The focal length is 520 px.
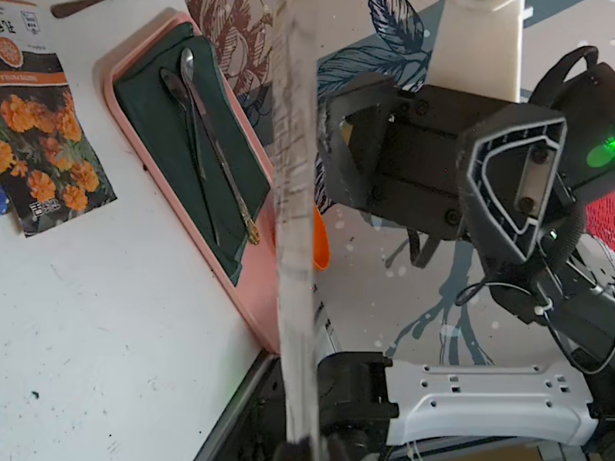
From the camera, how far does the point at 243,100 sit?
2.712 feet

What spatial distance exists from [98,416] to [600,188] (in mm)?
369

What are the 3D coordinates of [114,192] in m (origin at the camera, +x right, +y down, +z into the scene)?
(-0.172, -0.034, 0.466)

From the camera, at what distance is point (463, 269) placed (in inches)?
32.11

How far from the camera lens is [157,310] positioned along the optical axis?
1.596ft

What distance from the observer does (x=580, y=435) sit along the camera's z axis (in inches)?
19.63

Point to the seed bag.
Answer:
(297, 114)

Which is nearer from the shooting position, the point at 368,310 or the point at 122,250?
the point at 122,250

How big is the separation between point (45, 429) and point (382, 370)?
297 mm

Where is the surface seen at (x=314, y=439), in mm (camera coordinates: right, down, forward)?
(1, 34, 96)

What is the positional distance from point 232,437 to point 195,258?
0.169m

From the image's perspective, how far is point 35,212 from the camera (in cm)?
37.1

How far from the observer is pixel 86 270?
41.6 cm

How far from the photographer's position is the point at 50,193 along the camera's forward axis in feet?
1.278

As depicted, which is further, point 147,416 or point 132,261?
point 132,261

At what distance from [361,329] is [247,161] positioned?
33.4 cm

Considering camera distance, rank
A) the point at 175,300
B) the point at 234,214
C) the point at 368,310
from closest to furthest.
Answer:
the point at 175,300 → the point at 234,214 → the point at 368,310

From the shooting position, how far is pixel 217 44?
812 millimetres
